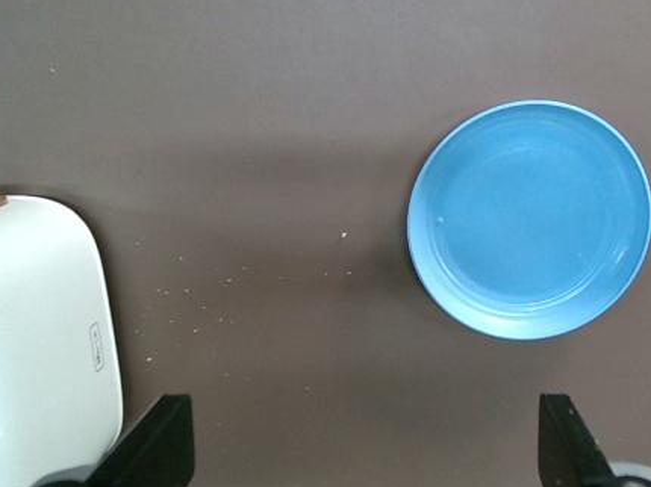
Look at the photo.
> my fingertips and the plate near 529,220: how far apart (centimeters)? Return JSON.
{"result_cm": 34.5}
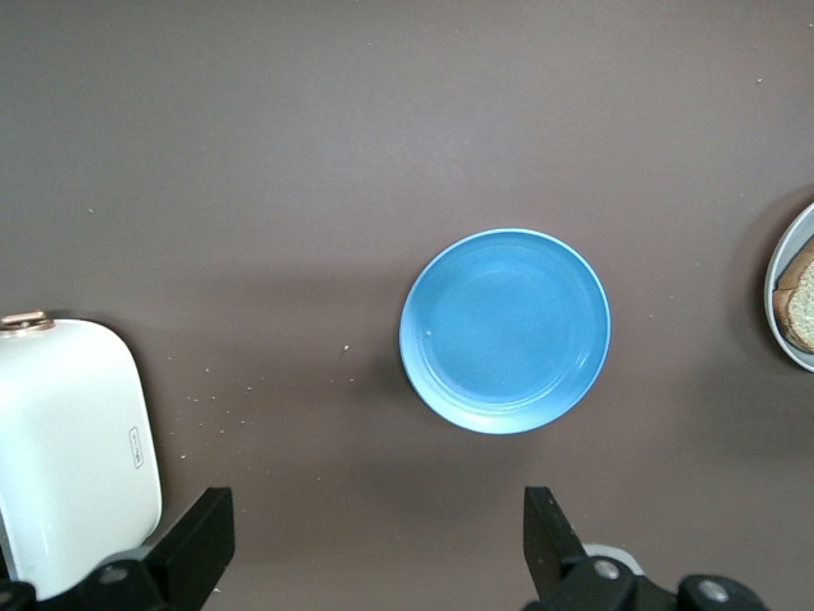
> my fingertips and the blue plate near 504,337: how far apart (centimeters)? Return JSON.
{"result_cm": 33.4}
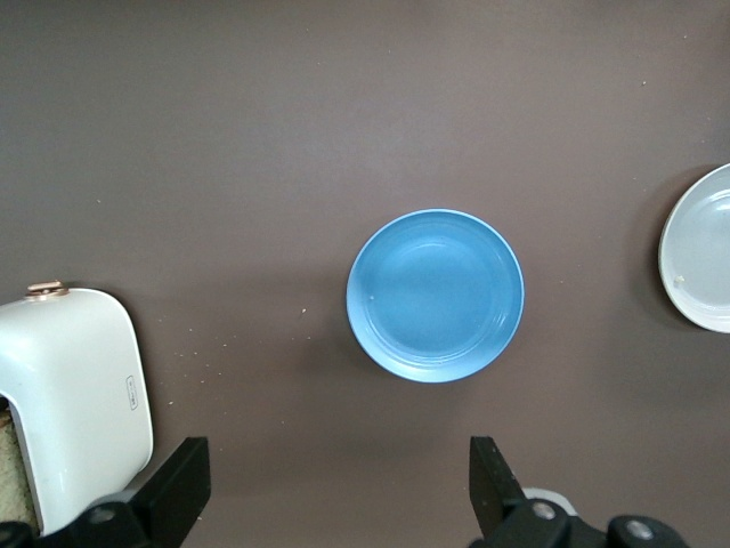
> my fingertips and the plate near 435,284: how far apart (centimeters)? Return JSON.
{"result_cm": 36.1}
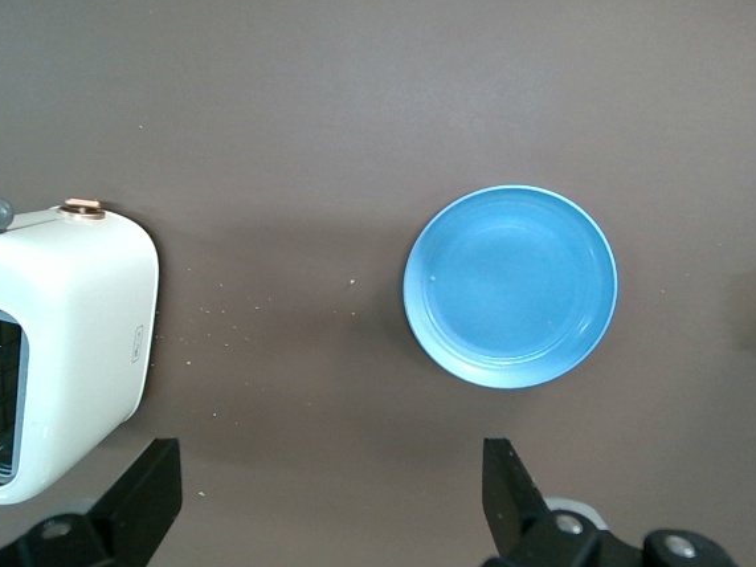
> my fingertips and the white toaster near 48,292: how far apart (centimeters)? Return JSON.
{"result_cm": 30.6}
